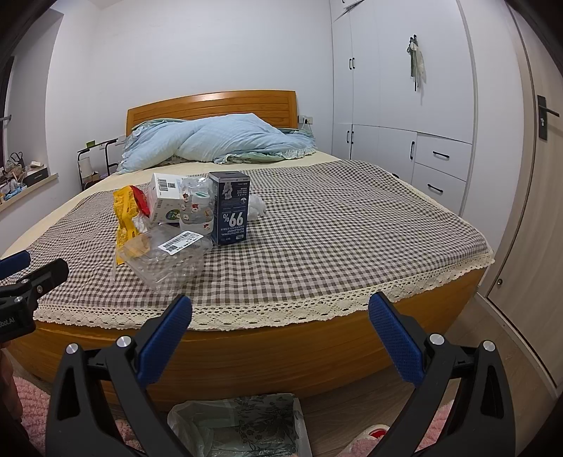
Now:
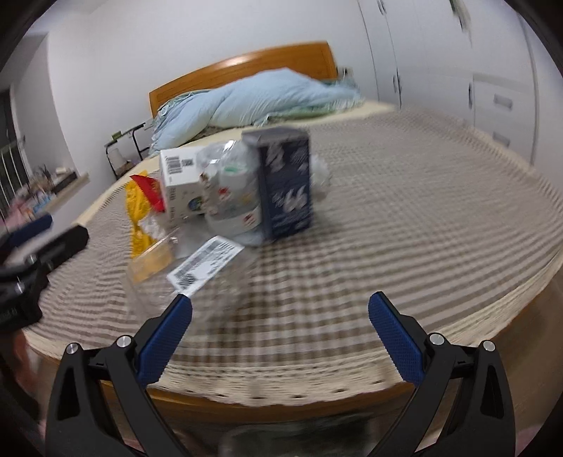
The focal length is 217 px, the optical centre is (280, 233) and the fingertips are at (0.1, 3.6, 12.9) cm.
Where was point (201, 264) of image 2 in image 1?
[179, 241]
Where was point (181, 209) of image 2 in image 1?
[161, 216]
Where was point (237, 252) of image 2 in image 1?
[201, 237]
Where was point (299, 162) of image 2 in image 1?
[241, 196]
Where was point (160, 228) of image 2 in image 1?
[144, 226]
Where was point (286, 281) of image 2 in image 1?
[225, 265]
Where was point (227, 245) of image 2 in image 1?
[194, 234]
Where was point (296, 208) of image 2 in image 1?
[236, 225]
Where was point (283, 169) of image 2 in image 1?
[231, 198]
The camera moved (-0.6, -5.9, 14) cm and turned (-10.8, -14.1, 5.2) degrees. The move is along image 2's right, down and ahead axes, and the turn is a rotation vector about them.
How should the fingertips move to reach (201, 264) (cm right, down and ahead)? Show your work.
Same point in image 1: (179, 241)
Lens distortion: small
With the camera's turn undone = (179, 241) rotated by (10.8, 14.1, -5.2) degrees = (237, 207)
Disparity in y = 207 - 264 = -57 px
Pixels from centre = 207 - 233 = -26 px
Depth = (focal length * move down - pixels from centre * move ahead) / disparity = (217 * (-5.9) - (-26) * 14) / (-57) = (-1280.3 - (-364)) / (-57) = -916.3 / (-57) = 16.1 cm
Right of the camera: about -6.2 cm
Down from the camera: about 2.5 cm
From the fingertips = (right, down, depth) - fingertips = (-6.2, 2.5, 16.1) - (0.1, 3.6, 12.9) = (-6.3, -1.1, 3.2) cm
Between the fingers? no
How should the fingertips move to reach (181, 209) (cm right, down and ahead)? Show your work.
Same point in image 1: (161, 216)
Lens distortion: too large to triangulate
Depth: about 25.4 cm
Right of the camera: about -12.5 cm
Down from the camera: about -3.0 cm
From the fingertips = (right, down, depth) - fingertips = (-12.5, -3.0, 25.4) - (0.1, 3.6, 12.9) = (-12.6, -6.6, 12.5) cm
Between the fingers? no
